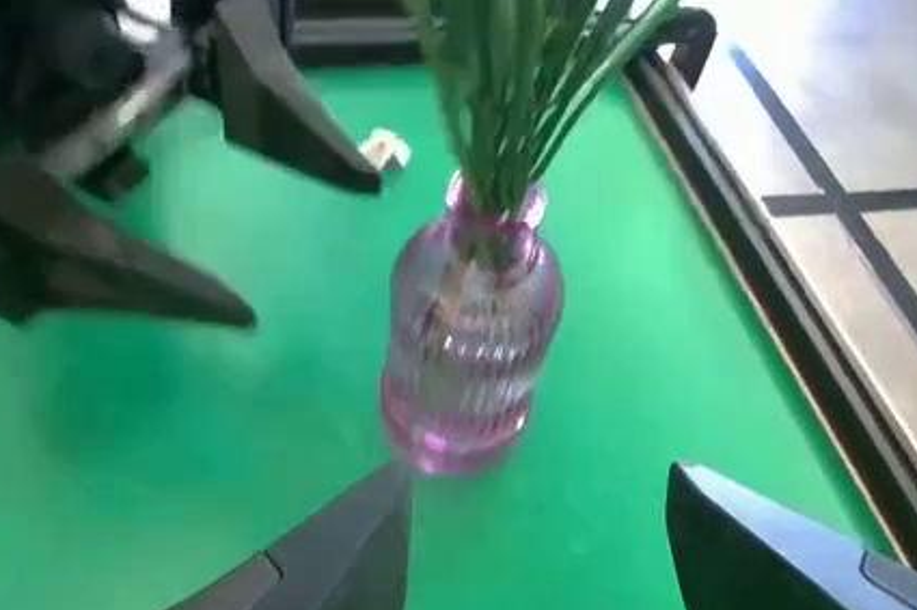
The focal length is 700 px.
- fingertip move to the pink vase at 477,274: left by 1.5 cm; up by 1.1 cm; forward by 11.2 cm
